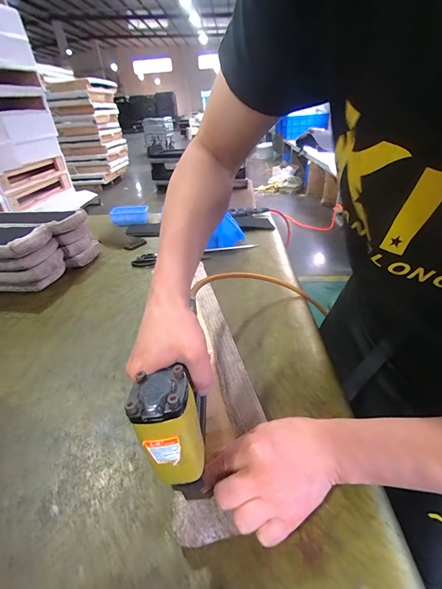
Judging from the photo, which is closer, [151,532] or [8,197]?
[151,532]

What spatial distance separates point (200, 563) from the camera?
11.02 inches

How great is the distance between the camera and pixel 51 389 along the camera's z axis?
0.46m

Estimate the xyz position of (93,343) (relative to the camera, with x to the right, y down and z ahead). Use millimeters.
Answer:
(-244, 94, 553)

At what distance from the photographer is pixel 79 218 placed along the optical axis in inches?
30.62

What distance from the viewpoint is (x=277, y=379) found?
0.46 m

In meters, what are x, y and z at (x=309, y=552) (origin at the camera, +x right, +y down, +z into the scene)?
(0.087, 0.252, 0.283)

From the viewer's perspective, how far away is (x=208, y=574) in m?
0.27

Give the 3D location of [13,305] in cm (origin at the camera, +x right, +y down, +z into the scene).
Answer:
(-47.8, 2.6, 66.6)

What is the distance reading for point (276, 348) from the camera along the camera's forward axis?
0.53m

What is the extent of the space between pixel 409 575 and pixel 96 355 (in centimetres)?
50.2

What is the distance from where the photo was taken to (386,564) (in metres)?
0.27

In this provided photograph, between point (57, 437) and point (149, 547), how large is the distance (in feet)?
0.62

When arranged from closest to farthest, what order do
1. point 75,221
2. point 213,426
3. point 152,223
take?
point 213,426
point 75,221
point 152,223

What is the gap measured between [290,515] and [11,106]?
2.05 metres

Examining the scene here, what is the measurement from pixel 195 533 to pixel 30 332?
0.49 metres

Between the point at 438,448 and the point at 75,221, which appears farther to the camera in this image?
the point at 75,221

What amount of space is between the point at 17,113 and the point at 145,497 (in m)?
2.01

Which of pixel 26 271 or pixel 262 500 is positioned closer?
pixel 262 500

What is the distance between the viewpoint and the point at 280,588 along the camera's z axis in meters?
0.26

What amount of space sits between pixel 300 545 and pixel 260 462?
0.10 metres

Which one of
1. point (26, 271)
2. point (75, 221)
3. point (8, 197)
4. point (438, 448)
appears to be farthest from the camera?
point (8, 197)

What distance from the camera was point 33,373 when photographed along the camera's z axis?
1.597ft
